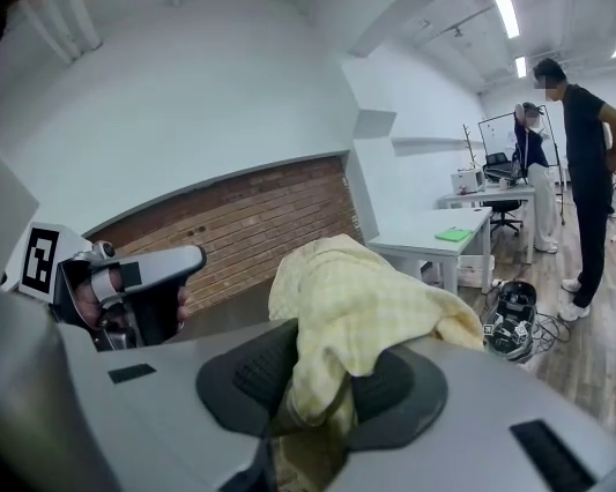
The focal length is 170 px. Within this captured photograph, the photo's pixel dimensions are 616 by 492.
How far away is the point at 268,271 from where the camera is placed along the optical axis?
3.633ft

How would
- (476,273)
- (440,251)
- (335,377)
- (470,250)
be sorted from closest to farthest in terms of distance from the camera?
(335,377)
(440,251)
(476,273)
(470,250)

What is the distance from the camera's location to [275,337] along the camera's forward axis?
0.089 metres

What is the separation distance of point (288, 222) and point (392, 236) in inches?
27.20

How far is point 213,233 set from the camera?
96.0 cm

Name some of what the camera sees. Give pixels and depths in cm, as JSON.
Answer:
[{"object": "bunched yellow cloth", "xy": [351, 307], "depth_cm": 8.8}]

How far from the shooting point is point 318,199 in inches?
47.19

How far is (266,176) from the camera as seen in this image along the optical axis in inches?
41.06

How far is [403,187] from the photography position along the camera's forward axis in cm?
125.2

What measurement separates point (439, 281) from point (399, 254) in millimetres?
1039

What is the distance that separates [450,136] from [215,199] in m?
2.845

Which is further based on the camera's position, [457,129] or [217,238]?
[457,129]

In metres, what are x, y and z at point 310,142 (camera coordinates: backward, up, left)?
(-0.989, 0.646, -0.005)

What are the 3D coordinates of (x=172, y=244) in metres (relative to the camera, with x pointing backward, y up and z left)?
(-0.875, 0.000, 0.768)

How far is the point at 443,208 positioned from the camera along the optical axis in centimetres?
186.7

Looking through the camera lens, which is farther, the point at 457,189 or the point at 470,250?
the point at 470,250

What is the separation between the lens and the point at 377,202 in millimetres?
1163

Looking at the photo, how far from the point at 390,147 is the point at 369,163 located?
29.8 cm
